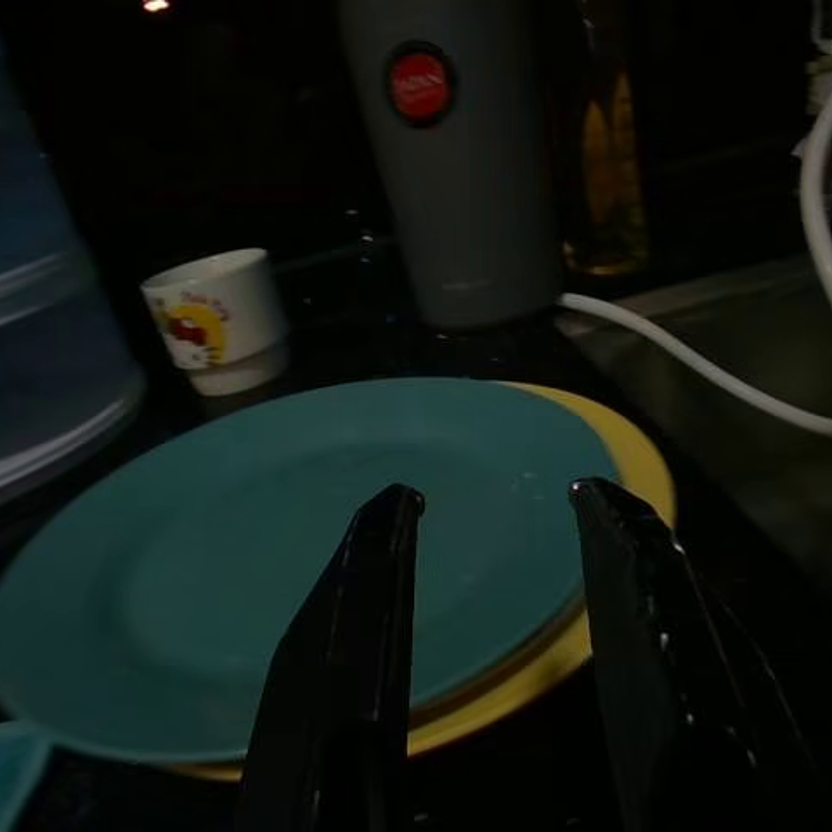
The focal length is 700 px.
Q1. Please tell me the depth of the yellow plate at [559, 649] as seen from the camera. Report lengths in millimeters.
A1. 175 mm

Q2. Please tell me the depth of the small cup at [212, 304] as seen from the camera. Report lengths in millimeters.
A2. 432 mm

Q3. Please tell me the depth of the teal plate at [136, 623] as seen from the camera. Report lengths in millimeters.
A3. 233 mm

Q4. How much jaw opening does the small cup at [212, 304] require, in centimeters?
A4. 7.6 cm

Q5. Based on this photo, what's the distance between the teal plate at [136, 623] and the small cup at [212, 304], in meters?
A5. 0.245 m

